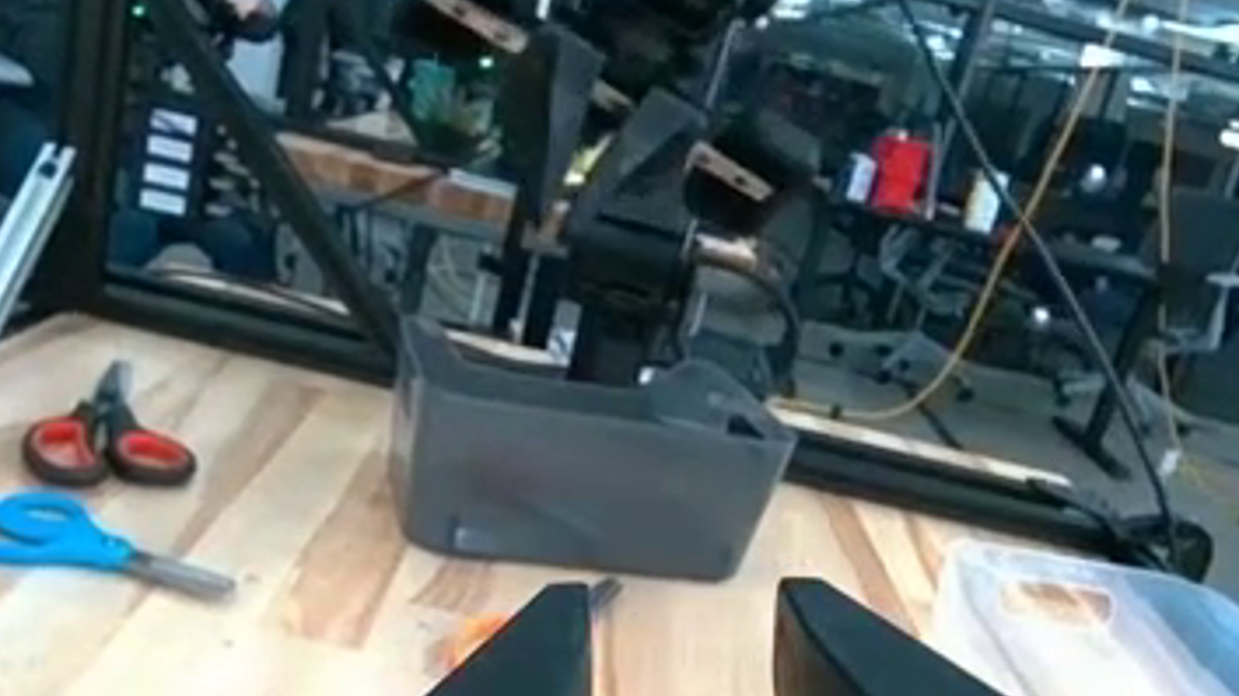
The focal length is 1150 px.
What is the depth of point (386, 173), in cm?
167.3
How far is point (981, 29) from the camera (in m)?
3.842
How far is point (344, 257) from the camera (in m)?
0.751
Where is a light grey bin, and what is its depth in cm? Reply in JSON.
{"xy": [561, 473], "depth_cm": 54.6}
